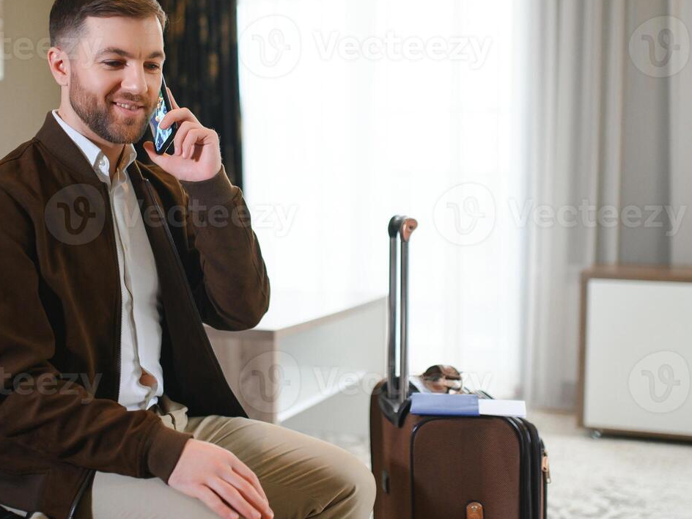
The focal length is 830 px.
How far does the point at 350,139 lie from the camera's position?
13.6ft

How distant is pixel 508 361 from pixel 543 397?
229 mm

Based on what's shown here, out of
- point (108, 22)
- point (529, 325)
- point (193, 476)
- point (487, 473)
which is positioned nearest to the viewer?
point (193, 476)

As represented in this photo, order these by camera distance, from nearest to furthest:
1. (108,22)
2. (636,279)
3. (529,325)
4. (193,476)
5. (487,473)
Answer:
1. (193,476)
2. (108,22)
3. (487,473)
4. (636,279)
5. (529,325)

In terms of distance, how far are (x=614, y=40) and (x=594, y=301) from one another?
1.22 metres

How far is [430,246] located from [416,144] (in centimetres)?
50

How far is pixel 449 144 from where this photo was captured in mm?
3982

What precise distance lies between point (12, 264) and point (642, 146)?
3218 millimetres

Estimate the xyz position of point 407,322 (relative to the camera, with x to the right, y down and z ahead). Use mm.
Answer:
(135, 138, 1823)

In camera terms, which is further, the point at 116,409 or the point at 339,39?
the point at 339,39

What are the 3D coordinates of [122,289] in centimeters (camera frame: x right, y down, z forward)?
(-38, 5, 139)

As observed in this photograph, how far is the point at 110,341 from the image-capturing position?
4.40 feet

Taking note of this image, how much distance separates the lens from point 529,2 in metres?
3.81

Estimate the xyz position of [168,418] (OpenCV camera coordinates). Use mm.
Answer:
(-305, 272, 1422)

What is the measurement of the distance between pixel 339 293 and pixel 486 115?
49.1 inches

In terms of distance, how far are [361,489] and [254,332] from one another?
2.94 feet

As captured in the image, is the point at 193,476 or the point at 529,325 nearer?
the point at 193,476

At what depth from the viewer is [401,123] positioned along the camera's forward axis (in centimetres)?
406

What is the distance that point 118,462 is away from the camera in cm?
116

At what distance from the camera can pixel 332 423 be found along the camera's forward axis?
3.12 meters

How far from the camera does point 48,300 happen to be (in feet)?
4.19

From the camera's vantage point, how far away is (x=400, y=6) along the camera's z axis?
13.2 feet
